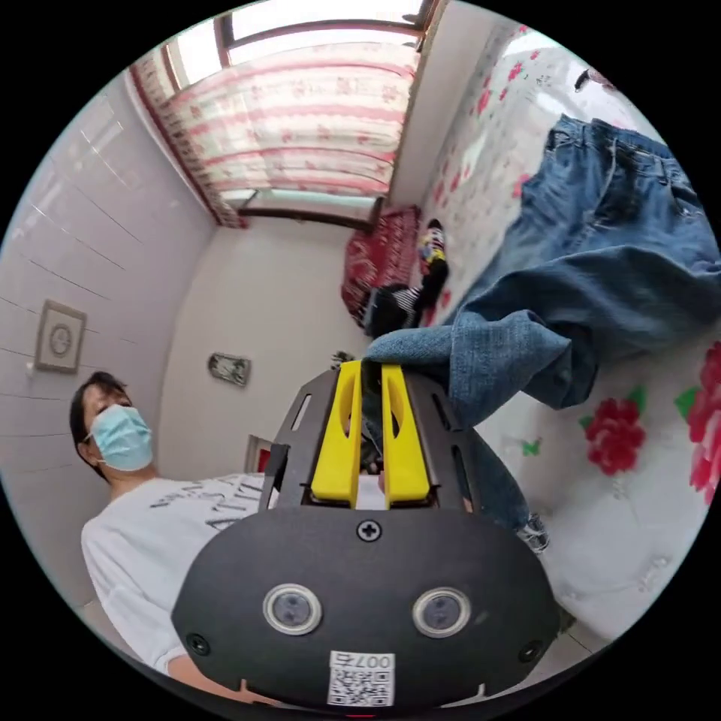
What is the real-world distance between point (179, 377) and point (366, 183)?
3.23 metres

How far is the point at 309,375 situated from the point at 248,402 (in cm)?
81.3

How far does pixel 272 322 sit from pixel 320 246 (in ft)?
3.60

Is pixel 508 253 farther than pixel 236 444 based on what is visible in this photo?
No

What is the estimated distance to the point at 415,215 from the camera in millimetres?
1753

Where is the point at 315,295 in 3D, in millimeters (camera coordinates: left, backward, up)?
(565, -2312, 860)

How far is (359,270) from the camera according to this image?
1819 mm

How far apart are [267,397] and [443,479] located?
249.1cm

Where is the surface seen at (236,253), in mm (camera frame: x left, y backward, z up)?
(1716, -2289, 1566)

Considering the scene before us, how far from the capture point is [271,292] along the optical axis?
2296 millimetres

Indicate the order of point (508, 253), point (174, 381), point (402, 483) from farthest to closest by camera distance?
point (174, 381)
point (508, 253)
point (402, 483)

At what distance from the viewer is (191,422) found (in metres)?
2.18

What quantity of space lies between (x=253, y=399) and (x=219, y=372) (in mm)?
568

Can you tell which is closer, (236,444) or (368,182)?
(368,182)

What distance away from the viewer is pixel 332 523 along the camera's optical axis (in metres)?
0.05

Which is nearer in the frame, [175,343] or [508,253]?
[508,253]

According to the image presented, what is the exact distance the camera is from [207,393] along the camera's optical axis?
2.22 metres

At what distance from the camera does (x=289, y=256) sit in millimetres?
2308

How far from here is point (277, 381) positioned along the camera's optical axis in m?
2.28

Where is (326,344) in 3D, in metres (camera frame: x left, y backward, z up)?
(0.418, -2.301, 0.289)

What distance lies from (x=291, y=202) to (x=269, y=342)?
5.510ft

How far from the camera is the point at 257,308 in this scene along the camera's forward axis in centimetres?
228.7

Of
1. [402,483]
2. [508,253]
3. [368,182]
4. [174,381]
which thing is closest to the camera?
[402,483]
